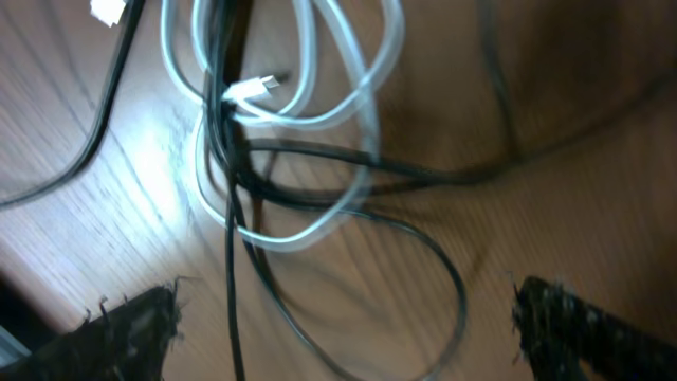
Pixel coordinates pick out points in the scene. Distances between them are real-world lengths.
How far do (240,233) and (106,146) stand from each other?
9.0 centimetres

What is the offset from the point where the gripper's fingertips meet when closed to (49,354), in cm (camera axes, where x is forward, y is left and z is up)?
(-3.4, 5.1, 0.5)

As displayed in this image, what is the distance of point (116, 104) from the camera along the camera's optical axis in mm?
185

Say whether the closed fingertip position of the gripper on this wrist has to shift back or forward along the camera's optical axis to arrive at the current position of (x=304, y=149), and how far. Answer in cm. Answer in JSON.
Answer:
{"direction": "forward", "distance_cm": 10.0}

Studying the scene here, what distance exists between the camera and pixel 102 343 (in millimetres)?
71

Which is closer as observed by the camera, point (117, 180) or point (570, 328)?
point (570, 328)

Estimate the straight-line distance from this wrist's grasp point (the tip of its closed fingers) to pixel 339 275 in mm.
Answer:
129

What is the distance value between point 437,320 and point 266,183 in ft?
0.488

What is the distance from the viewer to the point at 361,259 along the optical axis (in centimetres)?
21.9

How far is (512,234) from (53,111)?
10.87 inches

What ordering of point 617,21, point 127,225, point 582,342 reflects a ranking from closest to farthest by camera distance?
point 582,342, point 617,21, point 127,225

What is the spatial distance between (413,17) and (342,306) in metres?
0.179

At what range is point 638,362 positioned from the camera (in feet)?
0.181

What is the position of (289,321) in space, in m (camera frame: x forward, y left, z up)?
(0.234, 0.031, -0.090)

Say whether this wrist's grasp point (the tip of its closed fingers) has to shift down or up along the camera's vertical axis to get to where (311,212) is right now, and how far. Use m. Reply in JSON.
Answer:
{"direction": "up", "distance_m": 0.021}

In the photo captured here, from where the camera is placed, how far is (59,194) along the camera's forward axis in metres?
0.202

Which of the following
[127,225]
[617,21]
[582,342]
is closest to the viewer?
[582,342]

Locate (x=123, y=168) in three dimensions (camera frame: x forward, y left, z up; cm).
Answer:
(19.7, 12.3, 1.2)

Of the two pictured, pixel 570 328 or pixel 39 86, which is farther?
pixel 39 86

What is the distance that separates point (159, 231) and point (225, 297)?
61 millimetres

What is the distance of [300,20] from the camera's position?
172 millimetres

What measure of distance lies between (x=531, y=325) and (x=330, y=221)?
0.463 feet

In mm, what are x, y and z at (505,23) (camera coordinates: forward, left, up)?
(174, -87, 84)

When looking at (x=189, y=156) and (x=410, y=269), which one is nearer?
(x=189, y=156)

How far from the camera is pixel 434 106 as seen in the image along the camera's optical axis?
187 mm

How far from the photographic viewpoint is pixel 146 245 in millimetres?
214

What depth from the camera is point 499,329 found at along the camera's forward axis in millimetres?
238
